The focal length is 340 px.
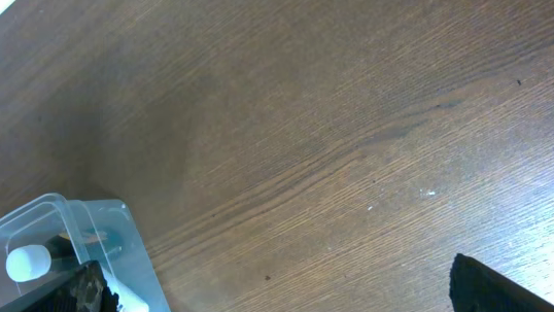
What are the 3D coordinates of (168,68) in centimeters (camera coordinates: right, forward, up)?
(-12.7, 38.4, 10.2)

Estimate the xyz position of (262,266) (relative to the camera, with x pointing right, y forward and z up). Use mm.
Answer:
(-16, 351, -116)

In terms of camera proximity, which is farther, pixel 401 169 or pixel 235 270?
pixel 235 270

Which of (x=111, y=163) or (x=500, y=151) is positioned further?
(x=111, y=163)

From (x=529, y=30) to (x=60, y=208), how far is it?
0.447 m

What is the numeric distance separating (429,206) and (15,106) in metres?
0.525

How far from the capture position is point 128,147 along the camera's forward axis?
0.394 meters

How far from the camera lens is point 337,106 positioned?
1.108 feet

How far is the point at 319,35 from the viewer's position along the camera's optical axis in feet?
1.128

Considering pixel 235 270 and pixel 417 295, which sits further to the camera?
pixel 235 270

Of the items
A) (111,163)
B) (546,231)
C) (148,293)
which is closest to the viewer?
(546,231)

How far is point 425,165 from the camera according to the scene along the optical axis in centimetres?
31.7

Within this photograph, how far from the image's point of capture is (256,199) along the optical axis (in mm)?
354

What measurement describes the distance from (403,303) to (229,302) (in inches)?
6.98

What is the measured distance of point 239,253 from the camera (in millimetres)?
358

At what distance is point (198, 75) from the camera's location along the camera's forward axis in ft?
1.229

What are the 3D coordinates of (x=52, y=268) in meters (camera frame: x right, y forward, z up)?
(-0.209, 0.299, -0.104)

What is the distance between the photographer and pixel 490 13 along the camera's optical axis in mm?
308

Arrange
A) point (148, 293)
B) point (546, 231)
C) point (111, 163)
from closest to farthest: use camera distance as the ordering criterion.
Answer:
point (546, 231) < point (148, 293) < point (111, 163)

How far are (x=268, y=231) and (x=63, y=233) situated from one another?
214 mm

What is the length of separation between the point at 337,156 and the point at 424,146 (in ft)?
0.266

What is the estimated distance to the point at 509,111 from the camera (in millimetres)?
302

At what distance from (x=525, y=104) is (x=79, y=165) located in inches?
19.03
